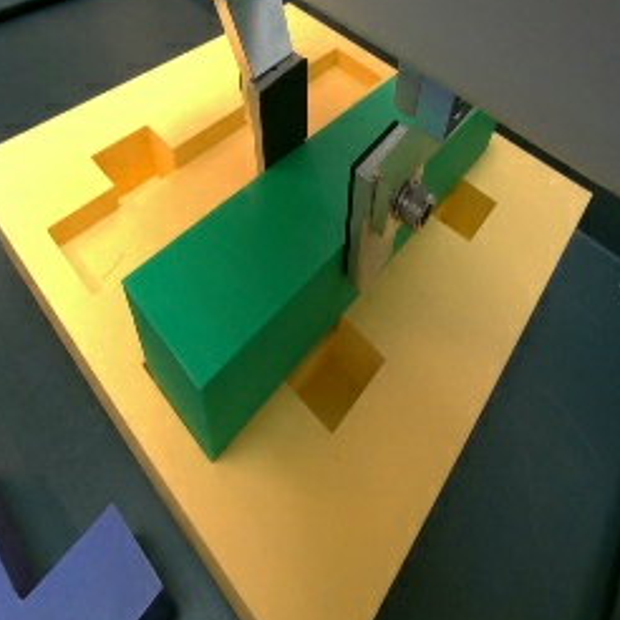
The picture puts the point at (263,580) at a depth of 4 inches.
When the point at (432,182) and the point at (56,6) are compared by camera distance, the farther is the point at (56,6).
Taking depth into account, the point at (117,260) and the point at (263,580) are 5 inches apart.
